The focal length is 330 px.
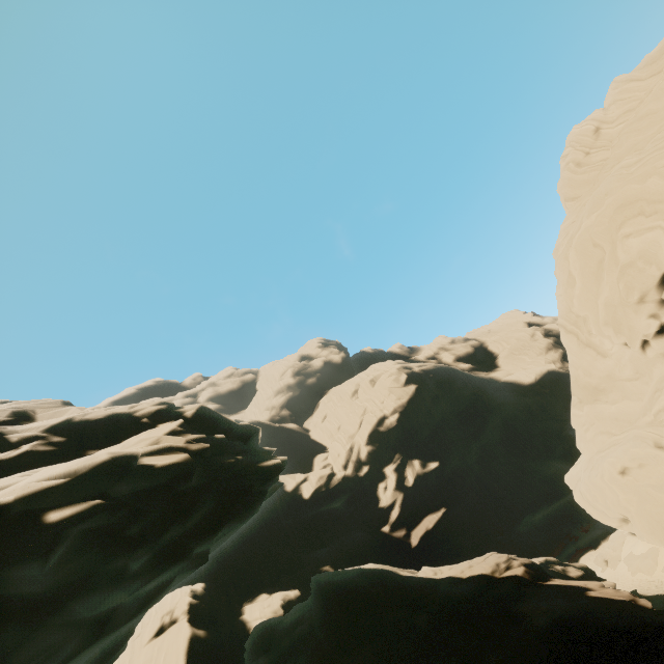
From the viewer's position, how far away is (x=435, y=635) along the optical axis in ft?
45.6

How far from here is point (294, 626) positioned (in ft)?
57.0

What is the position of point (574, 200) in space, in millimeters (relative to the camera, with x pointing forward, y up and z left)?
(35188, 13910, -25676)

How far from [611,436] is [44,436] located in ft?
121

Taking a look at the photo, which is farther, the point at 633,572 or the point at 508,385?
the point at 508,385

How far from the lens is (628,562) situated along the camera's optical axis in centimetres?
2558

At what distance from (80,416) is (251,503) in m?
9.26

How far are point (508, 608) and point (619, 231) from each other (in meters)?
25.2

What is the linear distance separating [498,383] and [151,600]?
78482 millimetres

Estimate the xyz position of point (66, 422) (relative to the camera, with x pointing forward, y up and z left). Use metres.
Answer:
(13.72, -3.75, 10.95)

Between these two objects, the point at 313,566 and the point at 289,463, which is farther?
the point at 289,463

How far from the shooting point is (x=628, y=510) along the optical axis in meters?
24.1

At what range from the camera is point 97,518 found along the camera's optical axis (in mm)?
6867

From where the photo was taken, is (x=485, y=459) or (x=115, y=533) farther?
(x=485, y=459)

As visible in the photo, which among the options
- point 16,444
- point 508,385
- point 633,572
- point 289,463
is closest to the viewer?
point 16,444

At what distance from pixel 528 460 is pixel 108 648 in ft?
191

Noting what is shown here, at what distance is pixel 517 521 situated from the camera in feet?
151

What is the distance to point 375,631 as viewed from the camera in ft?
48.3

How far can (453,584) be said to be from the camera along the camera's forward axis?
51.3 feet

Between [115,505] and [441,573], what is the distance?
665 inches

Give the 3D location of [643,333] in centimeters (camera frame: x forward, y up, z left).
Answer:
(2408, -11, -2261)

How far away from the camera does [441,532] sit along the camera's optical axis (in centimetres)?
4584

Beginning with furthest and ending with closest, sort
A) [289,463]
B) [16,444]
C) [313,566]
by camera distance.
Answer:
[289,463] → [313,566] → [16,444]
